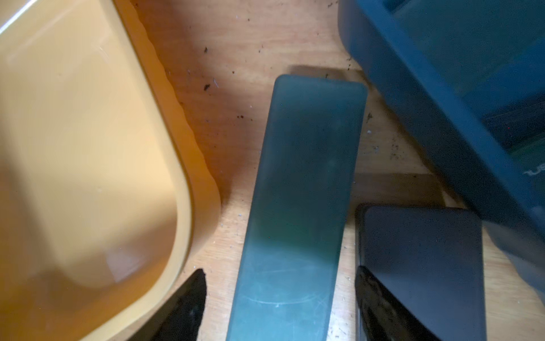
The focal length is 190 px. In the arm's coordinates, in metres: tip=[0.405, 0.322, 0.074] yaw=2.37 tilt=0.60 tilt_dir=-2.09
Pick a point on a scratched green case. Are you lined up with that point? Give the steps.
Scratched green case: at (282, 300)
Going straight down, the gripper lands at: (291, 259)
Offset right in the picture ≈ -0.006 m
Offset up in the picture ≈ -0.024 m
Picture right, in the arm's axes = (cos(yaw), sin(yaw)) = (cos(2.37), sin(2.37)) = (-0.717, 0.697)
Picture up, in the arm's axes = (-sin(yaw), cos(yaw)) = (-0.697, -0.717)
Move = offset right * picture right + offset up * picture up = -0.006 * (-0.717, 0.697) + (-0.024) * (-0.697, -0.717) = (0.021, 0.013) m
Target = tip + move = (0.405, 0.322) + (0.021, 0.013) = (0.426, 0.335) m
Distance to move = sqrt(0.021^2 + 0.013^2) = 0.025 m
Lined up (within 0.02 m)? 0.025 >= 0.02, so no
